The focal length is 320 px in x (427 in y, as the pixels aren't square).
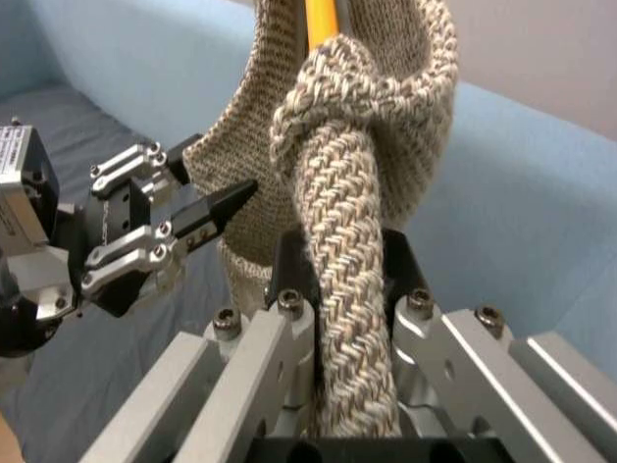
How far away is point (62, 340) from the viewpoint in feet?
1.942

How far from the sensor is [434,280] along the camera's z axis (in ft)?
2.166

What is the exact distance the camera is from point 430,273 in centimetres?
65.7

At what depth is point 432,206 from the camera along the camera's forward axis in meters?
0.595

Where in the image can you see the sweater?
(337, 192)

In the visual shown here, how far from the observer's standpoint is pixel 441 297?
0.669 m

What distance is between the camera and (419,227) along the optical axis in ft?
2.059

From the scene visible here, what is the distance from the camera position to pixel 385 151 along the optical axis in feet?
0.401
